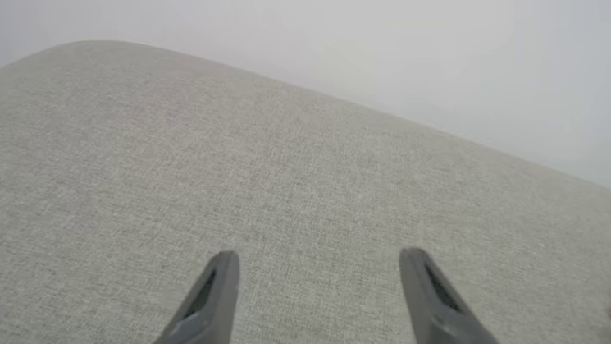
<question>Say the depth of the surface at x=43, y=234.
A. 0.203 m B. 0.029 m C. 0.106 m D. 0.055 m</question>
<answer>A</answer>
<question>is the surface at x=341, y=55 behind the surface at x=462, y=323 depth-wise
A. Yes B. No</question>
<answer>A</answer>
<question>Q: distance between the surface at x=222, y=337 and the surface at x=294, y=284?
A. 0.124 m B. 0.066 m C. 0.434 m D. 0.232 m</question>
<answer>A</answer>
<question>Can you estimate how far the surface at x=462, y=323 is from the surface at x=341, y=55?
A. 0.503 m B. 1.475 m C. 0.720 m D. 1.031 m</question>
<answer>A</answer>
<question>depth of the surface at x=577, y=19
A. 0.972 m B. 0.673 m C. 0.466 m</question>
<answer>C</answer>
